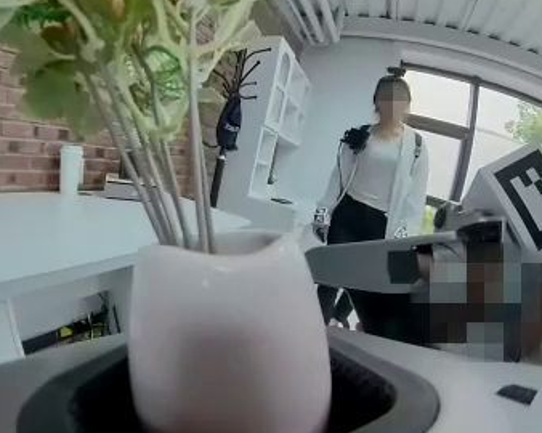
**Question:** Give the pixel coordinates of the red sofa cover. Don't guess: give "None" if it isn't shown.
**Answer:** None

**Question:** I need to know which is nearer the camera, the spot at pixel column 234, row 130 or the spot at pixel column 286, row 388.
**Answer:** the spot at pixel column 286, row 388

**Question:** Give me the range from the camera to the spot at pixel column 414, row 82.
**Answer:** roughly 8.1 feet

**Question:** Report the depth value at the small white vase at column 228, row 369. Don't guess: give "None" if it isn't shown.
**Answer:** roughly 0.2 feet

